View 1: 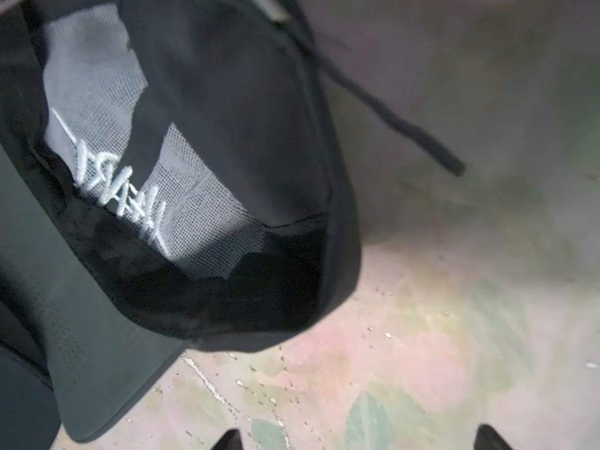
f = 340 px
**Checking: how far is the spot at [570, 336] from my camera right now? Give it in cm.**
12.1

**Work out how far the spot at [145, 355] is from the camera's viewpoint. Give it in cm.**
16.3

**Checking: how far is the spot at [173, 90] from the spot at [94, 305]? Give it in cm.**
10.8

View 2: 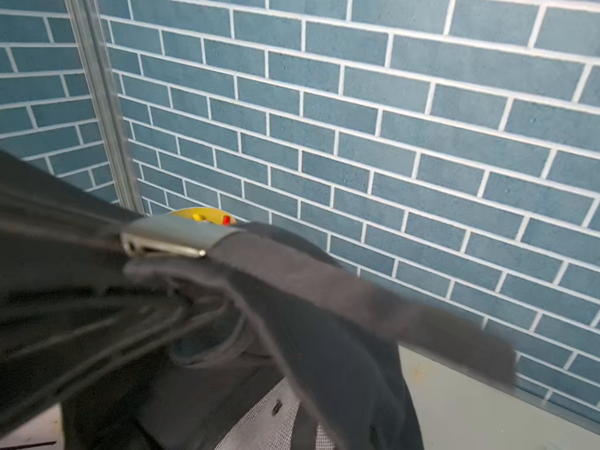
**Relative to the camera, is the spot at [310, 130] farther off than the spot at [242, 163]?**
No.

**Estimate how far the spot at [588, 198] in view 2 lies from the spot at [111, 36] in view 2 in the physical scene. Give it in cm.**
81.2

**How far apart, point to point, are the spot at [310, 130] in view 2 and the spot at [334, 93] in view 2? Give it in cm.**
6.8

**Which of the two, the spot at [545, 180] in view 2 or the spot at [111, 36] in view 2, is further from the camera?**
spot at [111, 36] in view 2

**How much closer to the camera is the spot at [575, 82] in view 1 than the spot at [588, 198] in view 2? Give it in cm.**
25.0

